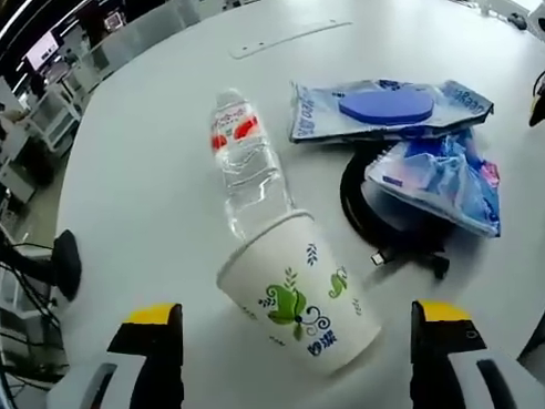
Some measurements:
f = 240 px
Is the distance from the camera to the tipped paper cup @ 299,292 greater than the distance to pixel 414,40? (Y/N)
N.
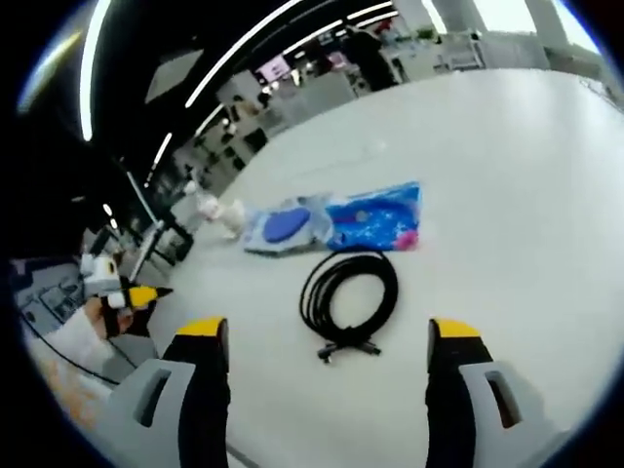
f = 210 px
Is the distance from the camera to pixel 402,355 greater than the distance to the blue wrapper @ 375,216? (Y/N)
N.
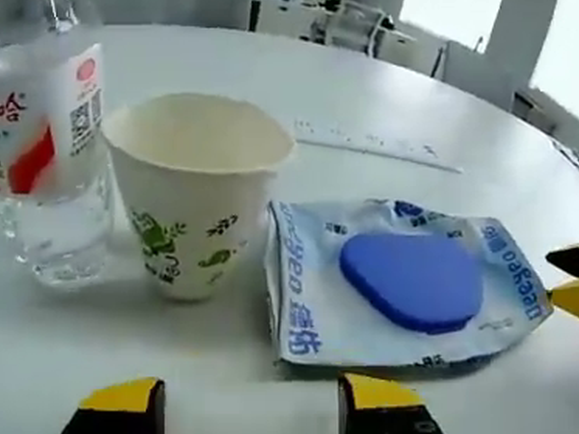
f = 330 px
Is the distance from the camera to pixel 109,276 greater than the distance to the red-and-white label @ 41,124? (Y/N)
Y.
